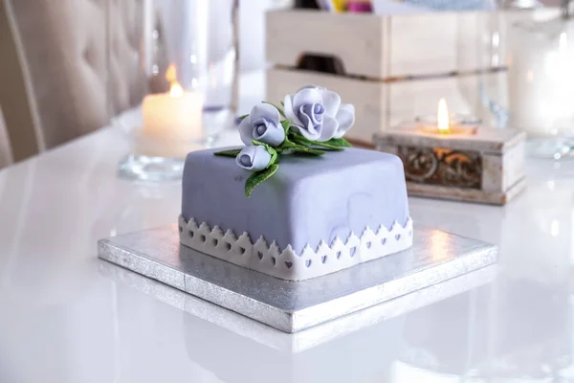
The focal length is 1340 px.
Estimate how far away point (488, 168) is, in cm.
134.1
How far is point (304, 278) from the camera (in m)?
1.06
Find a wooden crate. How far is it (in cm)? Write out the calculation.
Location: (393, 60)
Edge pixels: (270, 60), (554, 14)
Size in the image = √((554 − 270)² + (60 − 14)²) = 288 px
Physical size ≈ 35.4 cm
Distance from the camera = focal length × physical size ÷ size in the image = 1340 × 35.4 ÷ 288 = 164.7 cm
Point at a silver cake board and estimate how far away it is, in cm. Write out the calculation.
Location: (304, 293)
Edge pixels: (98, 253), (494, 261)
Size in the image = √((494 − 98)² + (261 − 253)²) = 396 px
Physical size ≈ 31.9 cm
Distance from the camera = focal length × physical size ÷ size in the image = 1340 × 31.9 ÷ 396 = 107.9 cm
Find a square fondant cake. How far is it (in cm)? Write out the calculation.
Location: (298, 212)
Edge pixels: (181, 215), (407, 210)
Size in the image = √((407 − 181)² + (215 − 210)²) = 226 px
Physical size ≈ 18.4 cm
Distance from the camera = focal length × physical size ÷ size in the image = 1340 × 18.4 ÷ 226 = 109.1 cm
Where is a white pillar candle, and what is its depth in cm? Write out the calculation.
Location: (170, 122)
Edge pixels: (150, 155), (188, 92)
Size in the image = √((188 − 150)² + (155 − 92)²) = 74 px
Physical size ≈ 8.0 cm
Distance from the camera = focal length × physical size ÷ size in the image = 1340 × 8.0 ÷ 74 = 144.9 cm
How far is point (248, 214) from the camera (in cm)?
108.3
